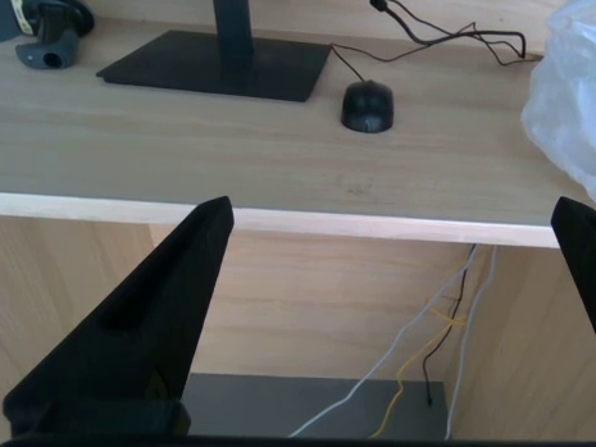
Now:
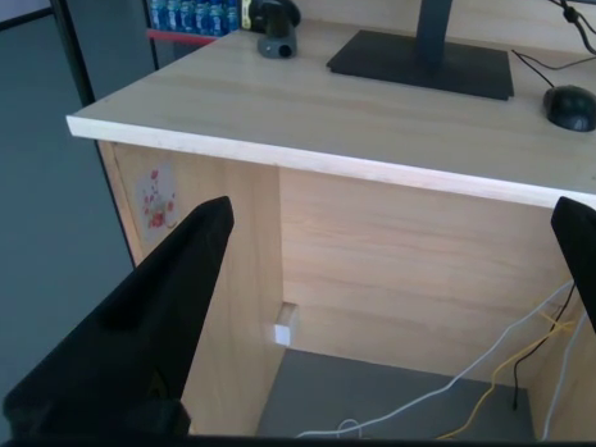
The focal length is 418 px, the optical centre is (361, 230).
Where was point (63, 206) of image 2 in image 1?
out of view
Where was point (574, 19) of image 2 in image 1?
[384, 8]
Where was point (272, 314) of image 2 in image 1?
hidden
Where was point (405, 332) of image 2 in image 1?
[309, 341]
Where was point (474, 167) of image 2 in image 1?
[192, 192]
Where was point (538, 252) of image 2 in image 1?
[424, 248]
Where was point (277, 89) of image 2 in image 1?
[10, 108]
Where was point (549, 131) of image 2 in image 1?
[329, 135]
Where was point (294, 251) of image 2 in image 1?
hidden
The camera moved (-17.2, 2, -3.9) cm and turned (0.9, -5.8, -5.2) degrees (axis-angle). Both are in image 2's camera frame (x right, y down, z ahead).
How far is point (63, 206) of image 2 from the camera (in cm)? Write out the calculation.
In image 1: out of view, so can't triangulate
Estimated depth ≈ 168.6 cm
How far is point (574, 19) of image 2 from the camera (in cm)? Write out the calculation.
In image 1: (384, 8)
Lens distortion: small
With the camera's turn undone = (384, 8) rotated by (-0.9, 5.8, 5.2) degrees = (446, 18)
Parallax in x = 446 - 574 = -128 px
Pixels from centre = 446 - 361 = 85 px
Depth = (focal length × move right - pixels from centre × move ahead) / parallax = (418 × (-17.2) - 85 × (-3.9)) / (-128) = (-7189.6 - (-331.5)) / (-128) = -6858.1 / (-128) = 53.6 cm
